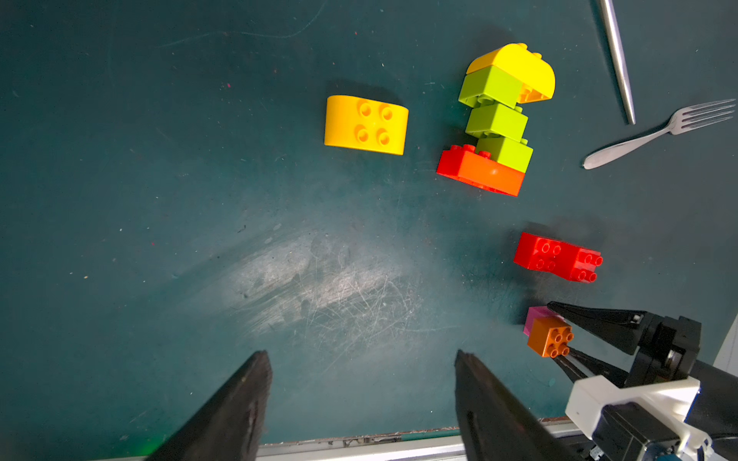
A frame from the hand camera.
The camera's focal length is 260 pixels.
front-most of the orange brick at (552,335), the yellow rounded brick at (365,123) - The yellow rounded brick
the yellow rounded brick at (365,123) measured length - 59 mm
